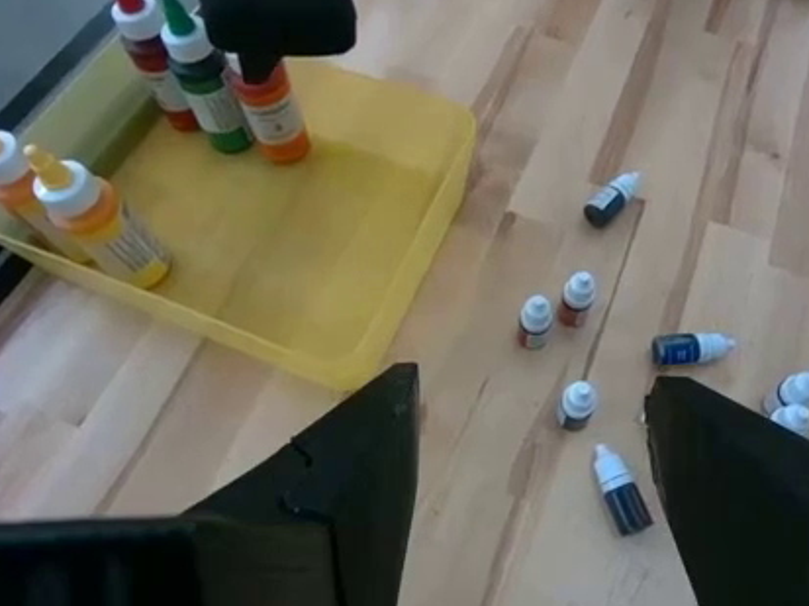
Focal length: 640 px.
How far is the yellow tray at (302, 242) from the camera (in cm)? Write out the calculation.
Actual size ≈ 26.2 cm
Opposite edges: (49, 105), (430, 261)
Apparent size = sqrt((430 - 49)^2 + (261 - 105)^2) = 412 px
Distance = focal length * actual size / apparent size = 640 * 26.2 / 412 = 40.7 cm
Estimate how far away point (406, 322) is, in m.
0.397
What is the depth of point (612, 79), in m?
0.495
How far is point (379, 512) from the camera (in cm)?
7.6
